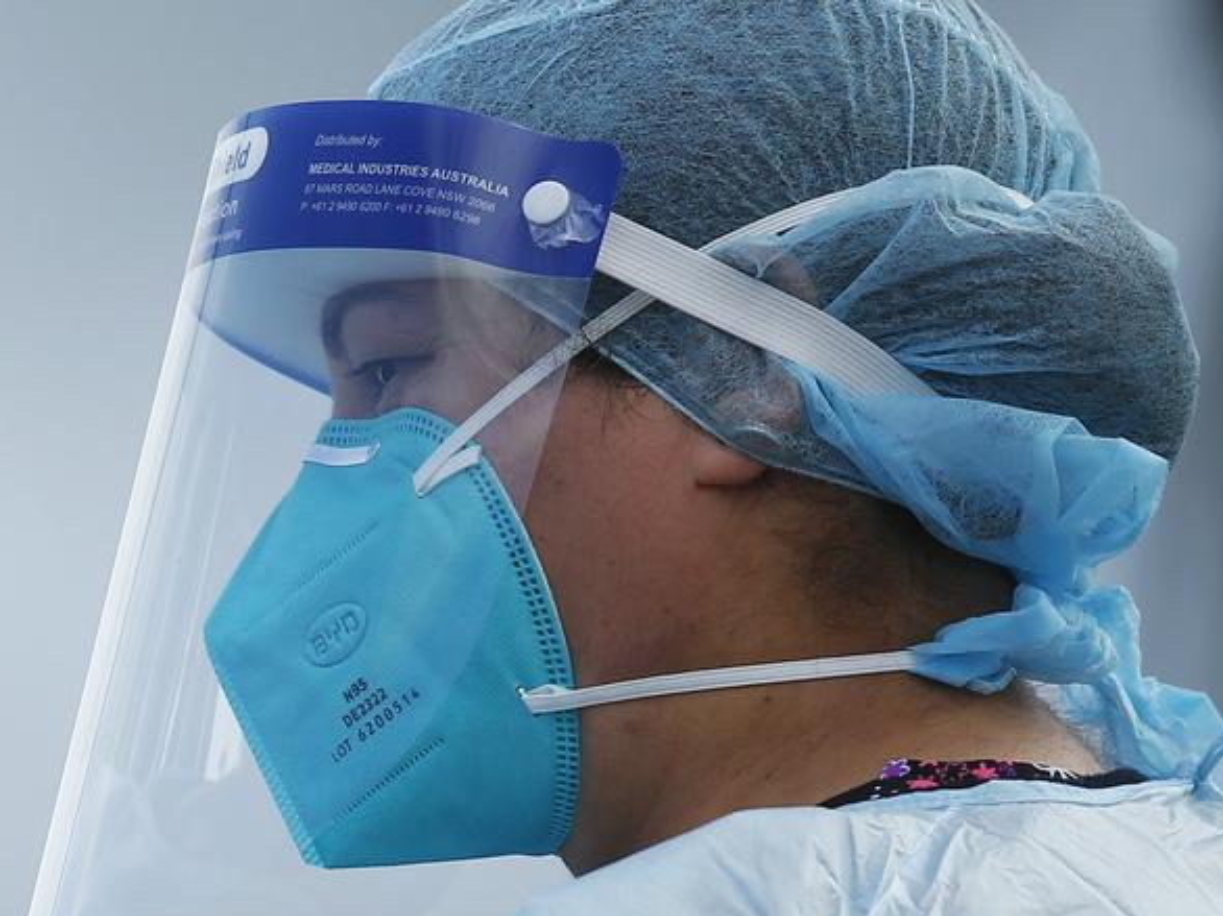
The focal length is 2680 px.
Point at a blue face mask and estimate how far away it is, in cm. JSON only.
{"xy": [397, 660], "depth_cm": 86.1}
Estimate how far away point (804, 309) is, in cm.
86.7
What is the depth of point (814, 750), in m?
0.850
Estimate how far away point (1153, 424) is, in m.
0.909
